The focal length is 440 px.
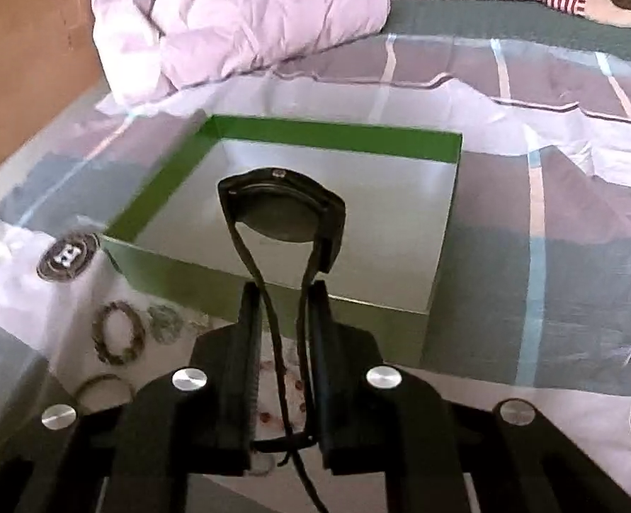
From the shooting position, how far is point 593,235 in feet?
1.171

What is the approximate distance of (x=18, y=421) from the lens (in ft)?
0.959

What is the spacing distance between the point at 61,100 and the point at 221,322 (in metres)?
0.563

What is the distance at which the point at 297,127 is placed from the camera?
0.439 meters

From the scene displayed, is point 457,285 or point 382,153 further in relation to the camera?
point 382,153

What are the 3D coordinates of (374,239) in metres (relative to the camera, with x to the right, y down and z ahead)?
(0.054, -0.015, 0.403)

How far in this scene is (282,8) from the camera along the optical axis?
2.151 ft

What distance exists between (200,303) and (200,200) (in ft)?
0.477

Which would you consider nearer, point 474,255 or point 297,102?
point 474,255

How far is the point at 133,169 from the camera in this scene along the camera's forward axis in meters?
0.537

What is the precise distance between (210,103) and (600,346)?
603mm

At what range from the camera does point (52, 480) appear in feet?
0.163

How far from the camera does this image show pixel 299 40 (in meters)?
0.678

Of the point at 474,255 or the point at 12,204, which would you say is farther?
the point at 12,204

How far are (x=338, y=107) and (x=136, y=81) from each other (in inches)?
13.46

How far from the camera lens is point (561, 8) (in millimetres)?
769

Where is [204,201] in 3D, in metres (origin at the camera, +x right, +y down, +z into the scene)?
(-0.121, -0.058, 0.461)
